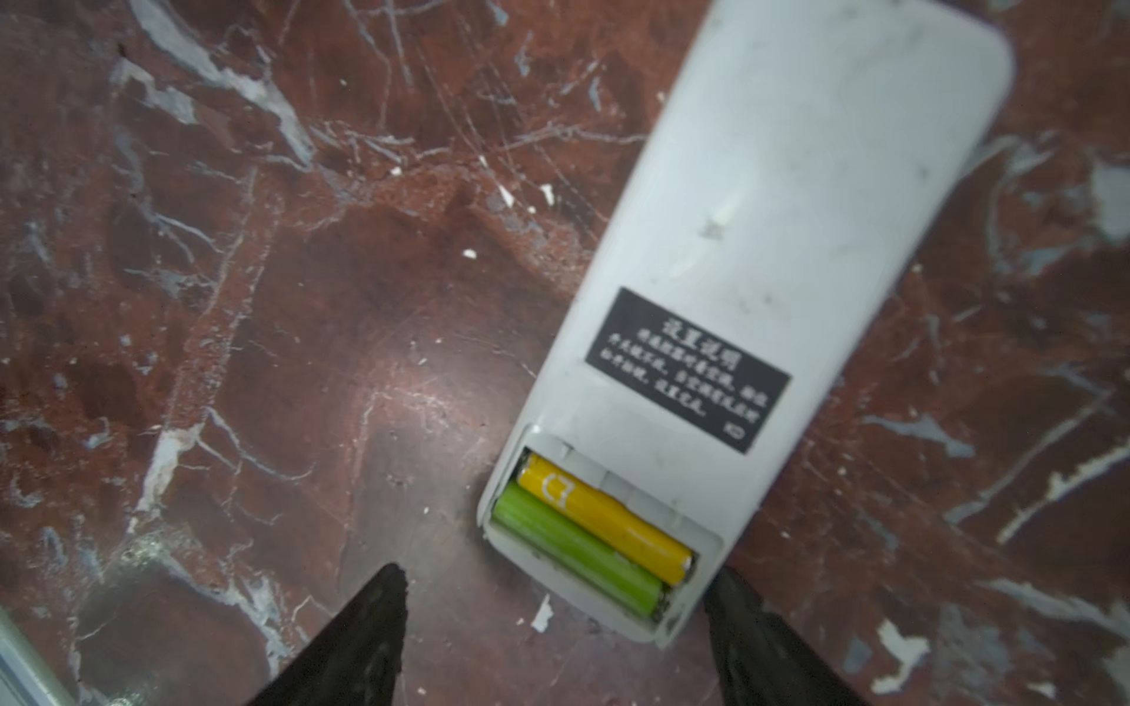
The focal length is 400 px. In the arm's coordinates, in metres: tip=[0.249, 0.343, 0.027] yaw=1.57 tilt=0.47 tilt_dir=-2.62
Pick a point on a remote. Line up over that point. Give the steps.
Remote: at (763, 246)
Going straight down, the gripper lands at: (545, 583)
Error right in the picture ≈ 0.045 m
Error up in the picture ≈ 0.072 m
Picture right, in the arm's axes = (cos(yaw), sin(yaw)) = (cos(1.57), sin(1.57)) = (0.001, 1.000)
Picture up, in the arm's axes = (-sin(yaw), cos(yaw)) = (-1.000, 0.001)
Move = error right × picture right + error up × picture up = 0.045 × (0.001, 1.000) + 0.072 × (-1.000, 0.001) = (-0.072, 0.045) m
New position = tip + move = (0.249, 0.343) + (-0.072, 0.045) = (0.177, 0.388) m
Length of the move = √((-0.072)² + 0.045²) = 0.085 m
Lined up before moving (within 0.02 m)? 0.085 ≥ 0.02, so no
